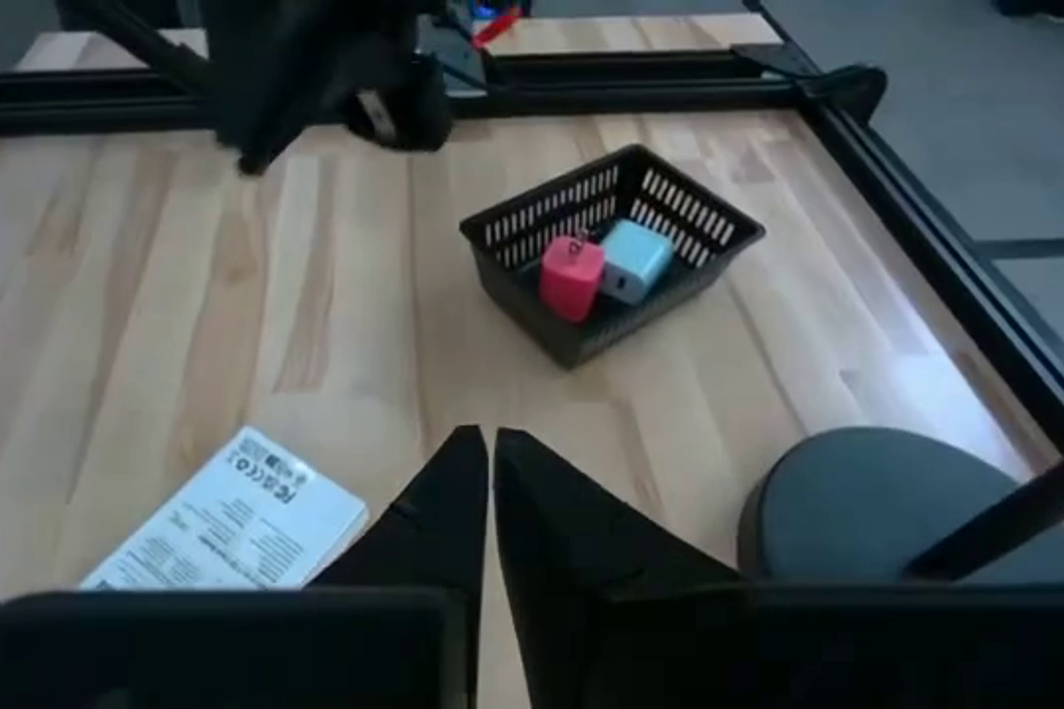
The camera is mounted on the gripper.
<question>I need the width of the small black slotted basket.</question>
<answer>Around 15.6 cm, I'd say.</answer>
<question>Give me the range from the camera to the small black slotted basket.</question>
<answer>Its depth is about 45.0 cm.</answer>
